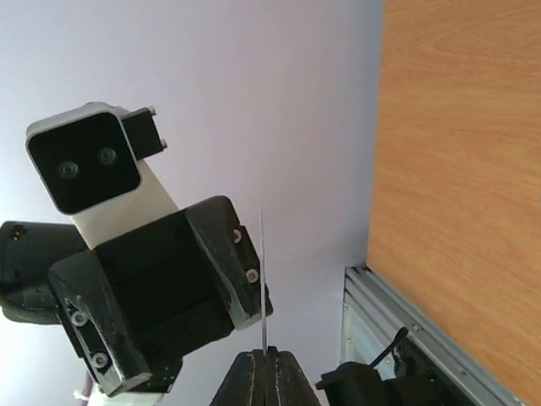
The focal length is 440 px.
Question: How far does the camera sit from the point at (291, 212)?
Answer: Looks like 30.1 inches.

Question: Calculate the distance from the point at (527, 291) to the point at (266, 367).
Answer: Around 15.9 inches.

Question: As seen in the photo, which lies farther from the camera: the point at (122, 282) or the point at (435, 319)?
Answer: My answer is the point at (435, 319).

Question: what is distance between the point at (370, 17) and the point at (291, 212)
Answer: Roughly 13.4 inches.

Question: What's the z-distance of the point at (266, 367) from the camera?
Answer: The point at (266, 367) sits about 3.2 inches away.

